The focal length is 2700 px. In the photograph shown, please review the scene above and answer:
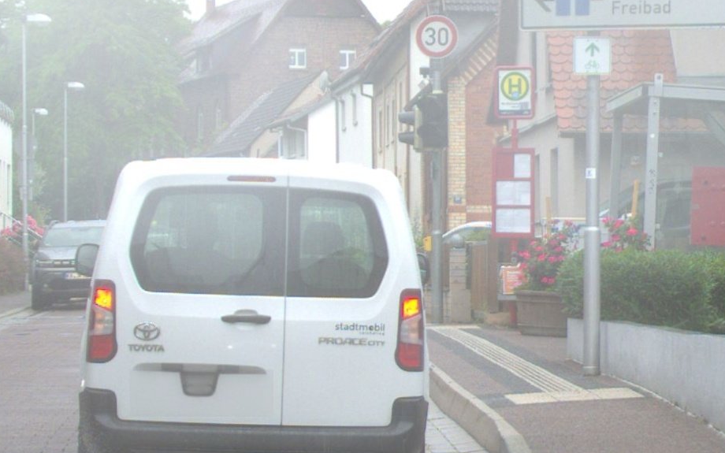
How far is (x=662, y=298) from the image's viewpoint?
22292mm

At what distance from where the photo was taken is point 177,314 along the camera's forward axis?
42.9ft

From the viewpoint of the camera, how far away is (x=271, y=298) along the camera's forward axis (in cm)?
1309

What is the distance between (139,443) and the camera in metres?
12.9

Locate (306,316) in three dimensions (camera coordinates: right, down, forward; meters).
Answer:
(-0.27, 0.43, 13.09)

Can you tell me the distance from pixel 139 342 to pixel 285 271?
2.58 ft

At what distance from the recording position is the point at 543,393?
64.0 ft

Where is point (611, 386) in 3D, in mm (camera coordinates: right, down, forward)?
(1910, 1226, 20718)

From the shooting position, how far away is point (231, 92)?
13122 millimetres

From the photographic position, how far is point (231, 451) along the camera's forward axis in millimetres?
12963

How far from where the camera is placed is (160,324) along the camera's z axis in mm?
13097

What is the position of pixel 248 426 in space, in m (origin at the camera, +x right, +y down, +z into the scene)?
(-0.55, 0.96, 13.06)

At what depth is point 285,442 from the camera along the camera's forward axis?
1304 centimetres
